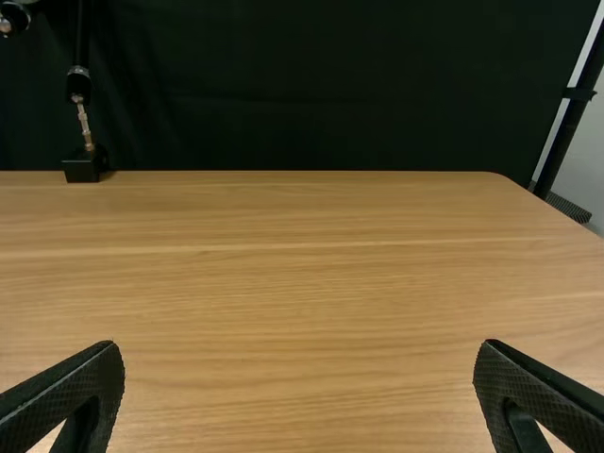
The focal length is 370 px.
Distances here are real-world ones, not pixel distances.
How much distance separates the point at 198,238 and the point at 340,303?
0.185 meters

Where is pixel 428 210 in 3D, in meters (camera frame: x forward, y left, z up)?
(0.520, -0.188, 0.024)

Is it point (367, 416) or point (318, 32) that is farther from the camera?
point (318, 32)

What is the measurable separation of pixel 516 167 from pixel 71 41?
88.6cm

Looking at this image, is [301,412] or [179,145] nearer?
[301,412]

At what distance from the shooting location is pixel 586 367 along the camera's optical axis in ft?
0.959

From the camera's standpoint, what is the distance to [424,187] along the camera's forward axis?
23.24 inches

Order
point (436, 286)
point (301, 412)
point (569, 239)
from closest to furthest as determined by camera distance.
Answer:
1. point (301, 412)
2. point (436, 286)
3. point (569, 239)

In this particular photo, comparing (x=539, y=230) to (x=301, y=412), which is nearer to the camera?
(x=301, y=412)

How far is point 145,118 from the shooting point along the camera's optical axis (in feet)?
2.178

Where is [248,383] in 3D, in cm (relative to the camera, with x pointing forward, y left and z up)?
(26.5, 3.4, -11.3)

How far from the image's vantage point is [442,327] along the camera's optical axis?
323 millimetres

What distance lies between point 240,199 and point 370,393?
0.330 meters

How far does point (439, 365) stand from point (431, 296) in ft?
0.277

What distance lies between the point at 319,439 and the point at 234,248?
0.752ft

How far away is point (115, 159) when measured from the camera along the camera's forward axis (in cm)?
69.7

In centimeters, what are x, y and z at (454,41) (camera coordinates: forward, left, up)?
(65.1, -28.4, 33.5)

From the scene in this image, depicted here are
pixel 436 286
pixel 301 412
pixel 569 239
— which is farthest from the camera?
pixel 569 239

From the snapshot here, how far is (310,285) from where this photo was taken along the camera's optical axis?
1.198 feet

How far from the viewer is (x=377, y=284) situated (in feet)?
1.220

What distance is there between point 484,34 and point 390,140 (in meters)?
0.243

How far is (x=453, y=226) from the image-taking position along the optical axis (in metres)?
0.484

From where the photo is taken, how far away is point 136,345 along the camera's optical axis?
0.289 m
